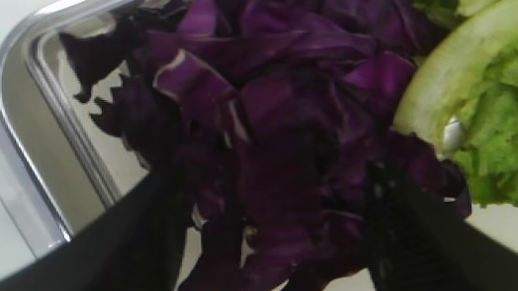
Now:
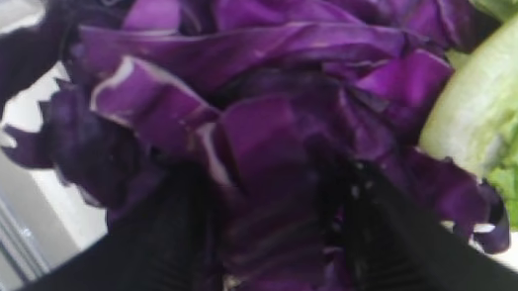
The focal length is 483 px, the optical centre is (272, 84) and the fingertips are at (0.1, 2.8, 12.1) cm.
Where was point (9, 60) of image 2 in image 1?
[94, 56]
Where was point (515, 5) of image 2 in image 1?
[457, 18]
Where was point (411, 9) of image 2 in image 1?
[381, 21]
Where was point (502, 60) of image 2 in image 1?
[449, 59]
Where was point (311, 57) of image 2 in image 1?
[309, 56]
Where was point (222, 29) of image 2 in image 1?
[245, 33]
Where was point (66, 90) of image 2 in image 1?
[133, 78]
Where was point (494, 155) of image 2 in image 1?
[457, 141]
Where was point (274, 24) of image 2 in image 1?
[282, 31]
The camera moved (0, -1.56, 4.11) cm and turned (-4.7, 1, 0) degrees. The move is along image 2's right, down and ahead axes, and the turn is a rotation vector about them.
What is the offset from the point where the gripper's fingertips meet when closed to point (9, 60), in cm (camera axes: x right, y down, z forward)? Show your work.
Match in image 1: (94, 56)
Lens distortion: small
Corrected for the turn = (94, 56) rotated by (4.7, -1, 0) degrees = (83, 16)
Parallax in x = 83 - 9 = 74 px
Pixels from centre = 83 - 272 = -189 px
Depth = (focal length × move right - pixels from centre × move ahead) / parallax = (483 × 0 - (-189) × 4.11) / 74 = (0 - (-776.79)) / 74 = 776.79 / 74 = 10.5 cm
Right of the camera = (x - centre x) × depth / focal length = (9 - 272) × 10.5 / 483 = -5.7 cm
Down from the camera = (y - centre y) × depth / focal length = (60 - 84) × 10.5 / 483 = -0.5 cm
From the fingertips = (right, down, depth) - fingertips = (-5.7, -0.5, 10.5) - (0.1, 2.8, 12.1) = (-5.8, -3.3, -1.6) cm
Between the fingers? no
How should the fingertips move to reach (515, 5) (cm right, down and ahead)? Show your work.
Match in image 1: (457, 18)
Lens distortion: small
Corrected for the turn = (457, 18) rotated by (4.7, -1, 0) degrees = (450, -22)
Parallax in x = 450 - 515 = -65 px
Pixels from centre = 450 - 272 = 178 px
Depth = (focal length × move right - pixels from centre × move ahead) / parallax = (483 × 0 - 178 × 4.11) / (-65) = (0 - 731.58) / (-65) = -731.58 / (-65) = 11.3 cm
Right of the camera = (x - centre x) × depth / focal length = (515 - 272) × 11.3 / 483 = 5.7 cm
Down from the camera = (y - centre y) × depth / focal length = (5 - 84) × 11.3 / 483 = -1.8 cm
From the fingertips = (right, down, depth) - fingertips = (5.7, -1.8, 11.3) - (0.1, 2.8, 12.1) = (5.6, -4.6, -0.8) cm
Between the fingers? no
